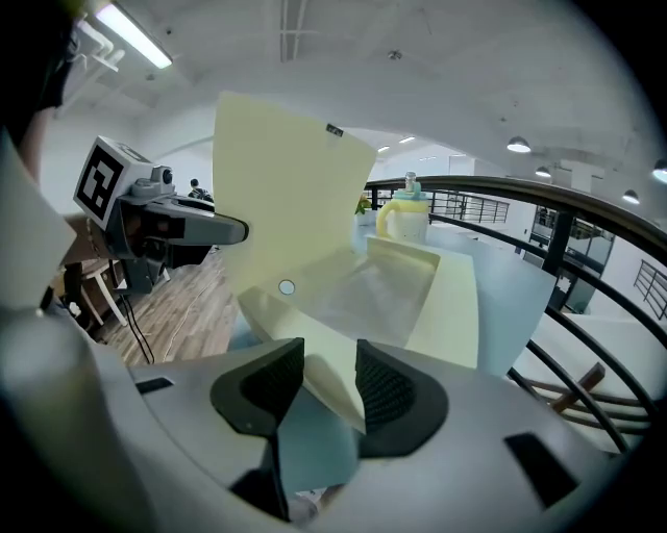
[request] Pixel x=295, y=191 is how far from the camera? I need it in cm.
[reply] 19.6
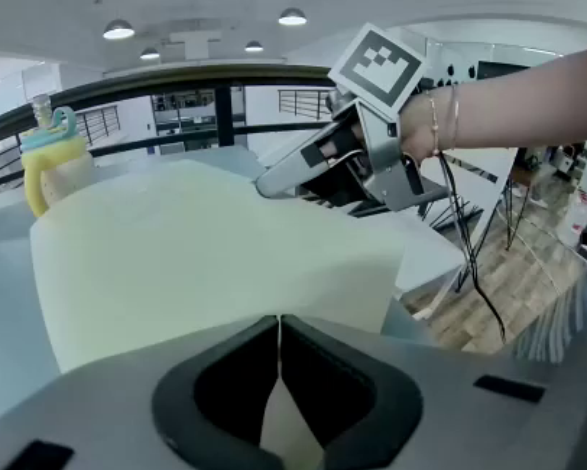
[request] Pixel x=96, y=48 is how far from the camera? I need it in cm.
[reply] 249.6
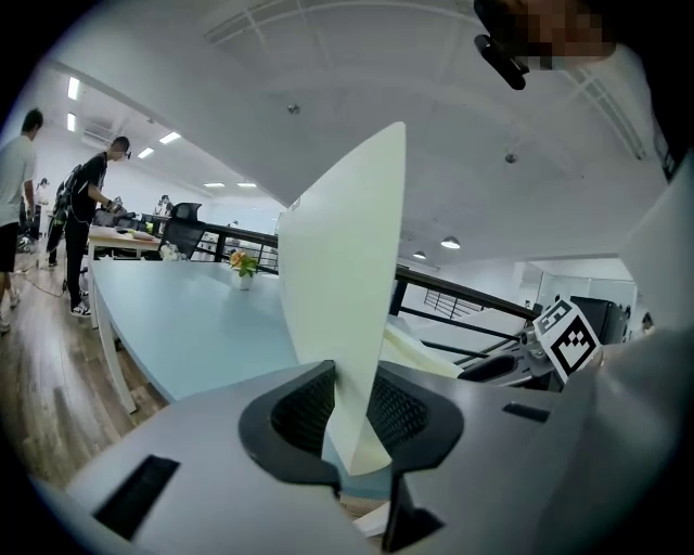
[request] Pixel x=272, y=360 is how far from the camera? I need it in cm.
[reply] 25.0
